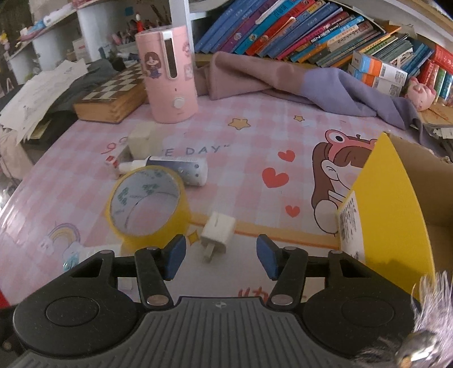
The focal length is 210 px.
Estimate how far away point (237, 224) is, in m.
0.22
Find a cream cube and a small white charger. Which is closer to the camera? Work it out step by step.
Cream cube: at (141, 139), depth ≈ 24.7 cm
Small white charger: at (217, 232), depth ≈ 18.8 cm
Depths: 18.8 < 24.7
Answer: small white charger
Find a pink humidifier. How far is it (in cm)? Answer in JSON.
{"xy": [167, 74], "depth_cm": 27.6}
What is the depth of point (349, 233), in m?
0.18
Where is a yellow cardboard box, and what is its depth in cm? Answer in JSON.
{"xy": [391, 198], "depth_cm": 11.4}
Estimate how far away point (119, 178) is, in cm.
27.6
